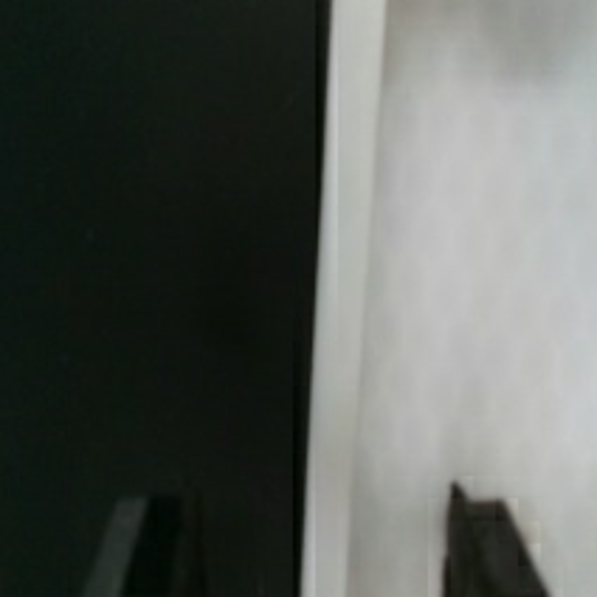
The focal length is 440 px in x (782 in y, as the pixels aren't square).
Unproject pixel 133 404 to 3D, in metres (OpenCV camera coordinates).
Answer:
(-0.037, 0.013, 0.101)

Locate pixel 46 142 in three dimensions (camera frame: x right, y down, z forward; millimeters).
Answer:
(-54, -19, 96)

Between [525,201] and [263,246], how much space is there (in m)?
0.050

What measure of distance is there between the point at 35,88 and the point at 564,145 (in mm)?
104

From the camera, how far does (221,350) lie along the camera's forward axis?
0.313 feet

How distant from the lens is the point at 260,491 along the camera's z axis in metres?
0.098

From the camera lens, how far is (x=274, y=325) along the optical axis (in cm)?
9.3

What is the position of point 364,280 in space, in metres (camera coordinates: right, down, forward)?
(0.013, -0.002, 0.086)

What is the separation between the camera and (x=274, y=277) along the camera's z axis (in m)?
0.092

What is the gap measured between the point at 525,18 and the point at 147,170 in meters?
0.073

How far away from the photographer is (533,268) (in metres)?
0.082

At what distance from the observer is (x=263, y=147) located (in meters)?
0.089

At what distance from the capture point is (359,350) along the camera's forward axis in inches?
3.46

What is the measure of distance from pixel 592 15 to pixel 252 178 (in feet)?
0.205

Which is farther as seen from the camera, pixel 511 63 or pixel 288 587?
pixel 288 587

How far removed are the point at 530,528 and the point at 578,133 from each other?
0.143 feet

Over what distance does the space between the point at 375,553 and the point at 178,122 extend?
65 mm

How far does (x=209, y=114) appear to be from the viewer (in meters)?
0.089

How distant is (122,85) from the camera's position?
0.091 meters
